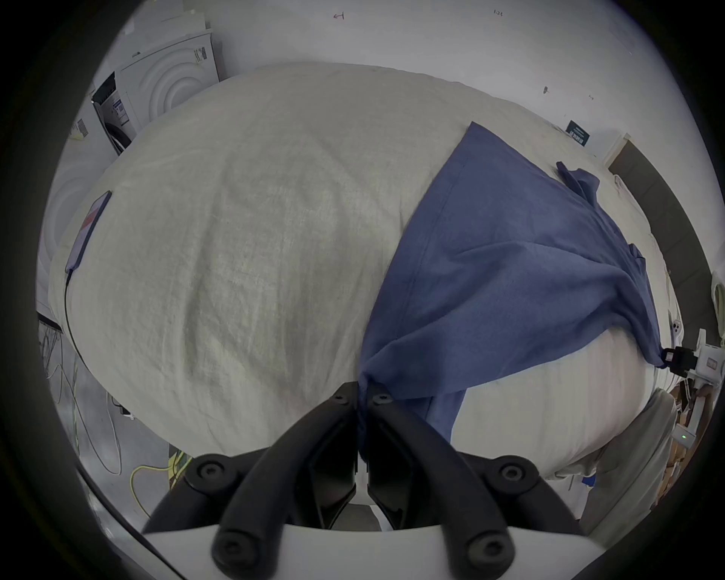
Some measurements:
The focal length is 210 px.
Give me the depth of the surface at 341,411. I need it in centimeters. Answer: ~8 cm
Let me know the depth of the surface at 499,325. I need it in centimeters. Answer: ~13 cm
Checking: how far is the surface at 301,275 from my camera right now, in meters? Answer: ~0.14 m
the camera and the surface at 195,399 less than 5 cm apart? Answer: no
